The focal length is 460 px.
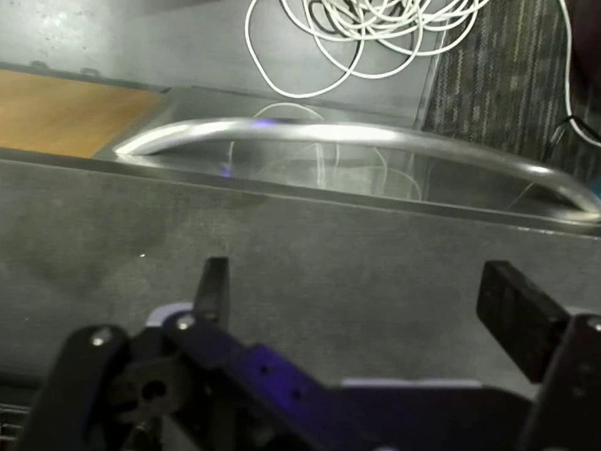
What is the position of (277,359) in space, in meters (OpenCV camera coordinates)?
(-0.005, 0.027, 0.093)

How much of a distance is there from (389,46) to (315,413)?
4.061 feet

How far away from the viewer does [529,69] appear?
4.205 feet

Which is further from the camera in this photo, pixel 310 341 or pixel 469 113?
pixel 469 113

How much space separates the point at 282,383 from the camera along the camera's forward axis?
86 millimetres

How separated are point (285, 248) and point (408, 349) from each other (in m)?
0.170

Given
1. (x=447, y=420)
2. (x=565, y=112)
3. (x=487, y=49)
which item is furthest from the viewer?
(x=565, y=112)

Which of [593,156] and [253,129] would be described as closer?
[253,129]

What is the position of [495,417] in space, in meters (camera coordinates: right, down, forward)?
(0.036, 0.036, 0.089)

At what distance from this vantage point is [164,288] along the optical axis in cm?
41.5

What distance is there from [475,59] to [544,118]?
0.276m

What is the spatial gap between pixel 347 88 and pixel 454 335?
883mm

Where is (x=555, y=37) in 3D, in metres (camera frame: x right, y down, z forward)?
(0.672, -0.496, 1.262)

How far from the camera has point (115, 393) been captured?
0.289 ft

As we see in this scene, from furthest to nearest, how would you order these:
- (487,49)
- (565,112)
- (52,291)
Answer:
(565,112), (487,49), (52,291)

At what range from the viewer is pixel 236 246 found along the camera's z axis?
1.339 feet

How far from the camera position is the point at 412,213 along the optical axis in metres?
0.420

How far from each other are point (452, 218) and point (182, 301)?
260 mm

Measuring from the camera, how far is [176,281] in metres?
0.414

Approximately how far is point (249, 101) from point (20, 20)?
0.560 m

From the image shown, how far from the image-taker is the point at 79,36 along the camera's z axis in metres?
1.067

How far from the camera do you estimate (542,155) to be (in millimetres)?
1374

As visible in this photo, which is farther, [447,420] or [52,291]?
[52,291]
